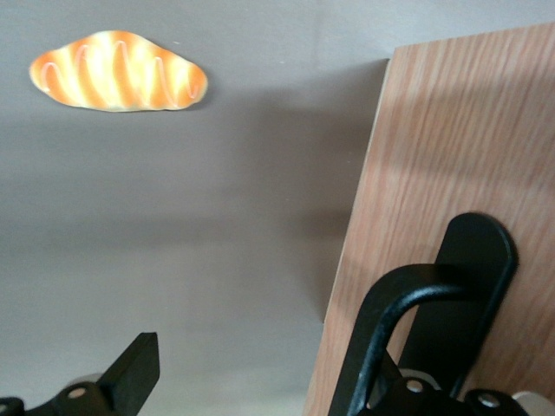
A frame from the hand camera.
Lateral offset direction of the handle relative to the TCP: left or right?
right
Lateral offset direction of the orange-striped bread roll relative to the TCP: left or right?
left
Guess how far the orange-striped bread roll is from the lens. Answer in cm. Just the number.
27
